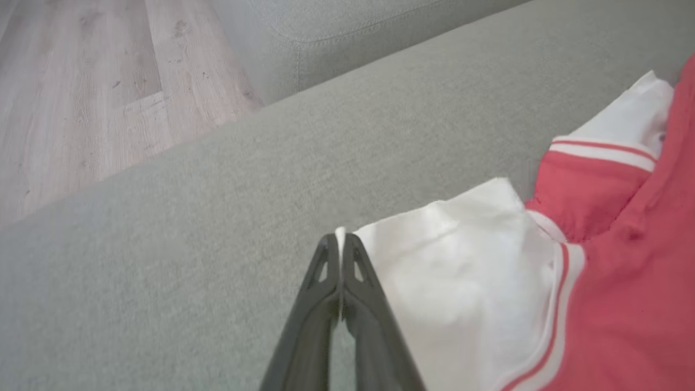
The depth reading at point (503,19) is 13.3 inches.
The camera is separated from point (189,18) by 47.5 inches.
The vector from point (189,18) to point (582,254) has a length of 58.7 inches.
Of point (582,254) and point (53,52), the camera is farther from point (53,52).
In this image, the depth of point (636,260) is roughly 5.9 inches.
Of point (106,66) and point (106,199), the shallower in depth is point (106,199).
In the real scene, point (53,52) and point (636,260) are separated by 71.6 inches, point to point.
